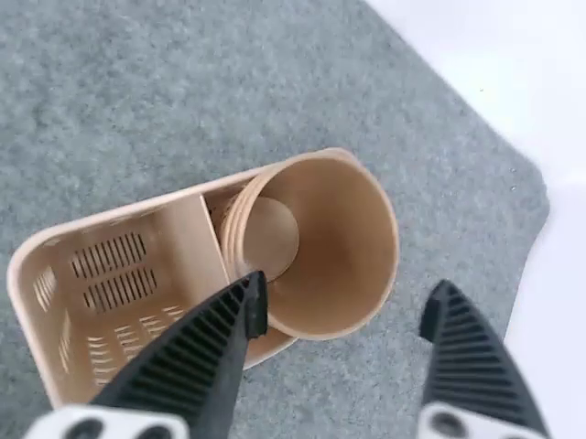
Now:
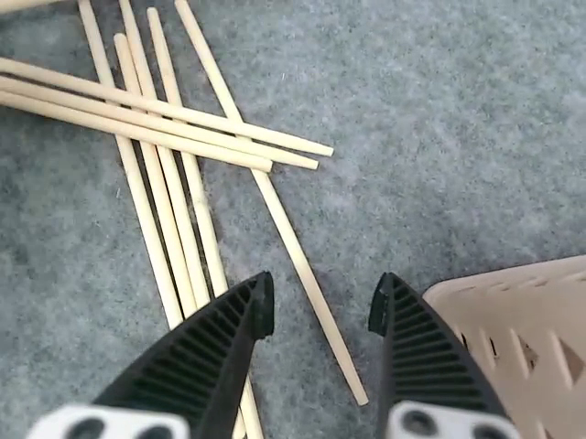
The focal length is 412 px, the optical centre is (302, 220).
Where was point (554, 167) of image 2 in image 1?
[159, 138]
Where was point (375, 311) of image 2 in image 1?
on the gripper
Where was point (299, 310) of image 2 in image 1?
out of view
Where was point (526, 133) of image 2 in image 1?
[137, 113]
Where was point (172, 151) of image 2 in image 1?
out of view
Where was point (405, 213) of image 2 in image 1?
[27, 177]
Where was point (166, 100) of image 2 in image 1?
out of view
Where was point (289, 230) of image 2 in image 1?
out of view
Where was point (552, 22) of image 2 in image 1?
[169, 22]
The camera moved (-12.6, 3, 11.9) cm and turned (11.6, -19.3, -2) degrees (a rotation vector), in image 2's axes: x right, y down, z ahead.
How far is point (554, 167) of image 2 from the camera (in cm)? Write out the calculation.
In image 1: (159, 138)
Lens distortion: small
With the camera's turn undone = (159, 138) rotated by (-11.6, 19.3, 2) degrees = (306, 223)
Parallax in x = 306 - 554 = -248 px
Pixels from centre = 306 - 302 = 4 px
Depth = (focal length × move right - pixels from centre × move ahead) / parallax = (412 × (-12.6) - 4 × 11.9) / (-248) = (-5191.2 - 47.6) / (-248) = -5238.8 / (-248) = 21.1 cm
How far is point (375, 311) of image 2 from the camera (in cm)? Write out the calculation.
In image 1: it moves with the camera, so can't triangulate
Estimated depth ≈ 12.8 cm
